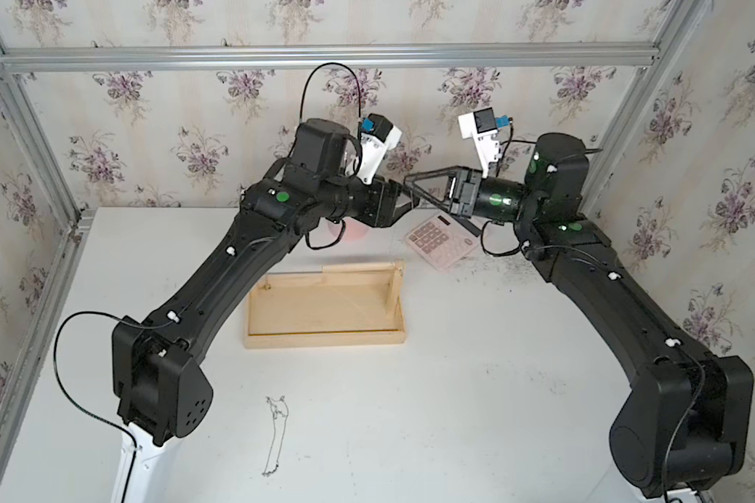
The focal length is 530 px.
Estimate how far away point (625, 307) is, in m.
0.540
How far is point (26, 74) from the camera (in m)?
0.992
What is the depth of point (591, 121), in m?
1.096
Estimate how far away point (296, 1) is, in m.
0.922
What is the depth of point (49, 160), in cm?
112.1
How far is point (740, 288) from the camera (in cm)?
83.8
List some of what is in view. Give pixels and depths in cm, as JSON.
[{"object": "silver chain necklace", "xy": [280, 411], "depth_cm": 92.2}, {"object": "pink calculator", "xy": [439, 240], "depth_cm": 115.9}, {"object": "wooden jewelry display stand", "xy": [362, 304], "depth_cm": 106.7}]
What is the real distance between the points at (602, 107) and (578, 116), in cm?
4.5
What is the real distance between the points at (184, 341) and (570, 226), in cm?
47.2
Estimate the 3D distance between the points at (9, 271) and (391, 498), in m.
0.796
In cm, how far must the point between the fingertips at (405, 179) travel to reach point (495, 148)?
12.6
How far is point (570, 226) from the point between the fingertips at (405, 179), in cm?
22.4
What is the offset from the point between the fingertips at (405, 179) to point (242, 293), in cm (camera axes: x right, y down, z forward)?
-20.9, 15.0, -17.6
